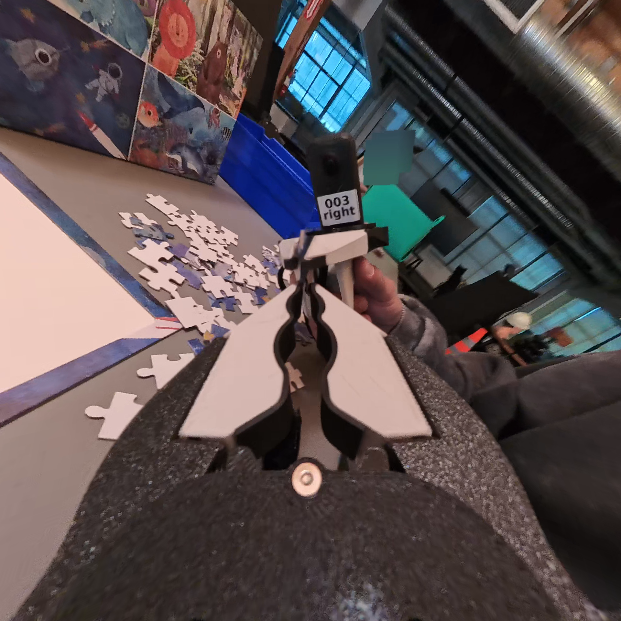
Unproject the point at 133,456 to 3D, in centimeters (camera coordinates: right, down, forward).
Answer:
(-4.0, 3.3, 5.9)

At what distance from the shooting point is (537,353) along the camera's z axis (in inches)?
109.78

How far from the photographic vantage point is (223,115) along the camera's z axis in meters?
0.402

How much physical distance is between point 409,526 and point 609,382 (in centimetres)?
36.7

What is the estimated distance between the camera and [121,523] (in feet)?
0.159

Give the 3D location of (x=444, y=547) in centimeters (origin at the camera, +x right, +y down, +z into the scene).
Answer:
(2.2, 3.9, 4.3)

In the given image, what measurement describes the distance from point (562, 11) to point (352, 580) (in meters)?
4.858

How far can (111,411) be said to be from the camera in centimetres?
14.9

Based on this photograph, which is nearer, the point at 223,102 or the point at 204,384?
the point at 204,384

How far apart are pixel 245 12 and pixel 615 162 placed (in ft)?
13.719

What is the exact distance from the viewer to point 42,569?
10.2cm

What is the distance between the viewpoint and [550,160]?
4118 millimetres

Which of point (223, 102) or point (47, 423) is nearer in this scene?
point (47, 423)

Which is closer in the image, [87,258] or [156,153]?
[87,258]

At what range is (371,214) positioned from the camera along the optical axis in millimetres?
1405

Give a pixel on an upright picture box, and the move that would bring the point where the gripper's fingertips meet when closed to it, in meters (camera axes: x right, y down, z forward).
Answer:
(117,84), offset (-0.210, -0.232, 0.131)

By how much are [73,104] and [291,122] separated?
556.4cm

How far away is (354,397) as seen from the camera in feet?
0.239

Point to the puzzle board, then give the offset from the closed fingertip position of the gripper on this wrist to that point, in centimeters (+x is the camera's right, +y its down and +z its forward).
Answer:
[84, 235], offset (-18.9, -4.8, 6.5)
